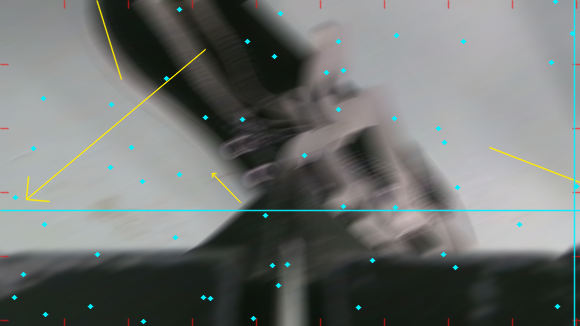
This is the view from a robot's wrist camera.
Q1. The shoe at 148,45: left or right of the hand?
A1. left

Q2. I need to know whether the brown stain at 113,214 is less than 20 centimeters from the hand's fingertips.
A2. yes

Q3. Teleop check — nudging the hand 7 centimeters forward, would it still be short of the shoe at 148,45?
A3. no

